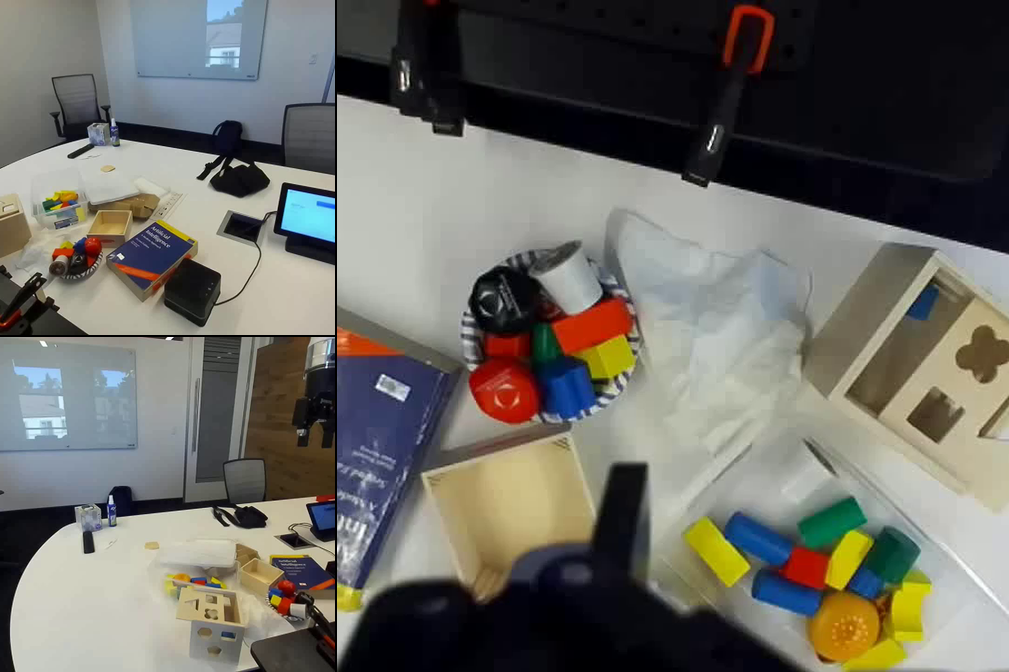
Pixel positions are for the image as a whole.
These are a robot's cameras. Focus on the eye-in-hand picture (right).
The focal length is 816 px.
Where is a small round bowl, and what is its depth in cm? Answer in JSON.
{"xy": [473, 343], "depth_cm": 67.0}
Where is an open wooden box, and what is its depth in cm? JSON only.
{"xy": [511, 502], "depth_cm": 74.7}
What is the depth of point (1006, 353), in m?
0.655
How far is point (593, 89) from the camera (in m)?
0.557
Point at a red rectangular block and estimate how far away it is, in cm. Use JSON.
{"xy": [594, 326], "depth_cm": 66.4}
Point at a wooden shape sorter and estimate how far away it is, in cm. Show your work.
Position in the image: (941, 368)
Edges: (899, 440), (999, 307)
Span in pixels = √((999 − 899)² + (440 − 307)²) = 166 px
Physical span ≈ 13.1 cm
Distance from the camera = focal length × physical span ÷ span in pixels = 816 × 13.1 ÷ 166 = 64.4 cm
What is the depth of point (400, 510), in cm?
73.8
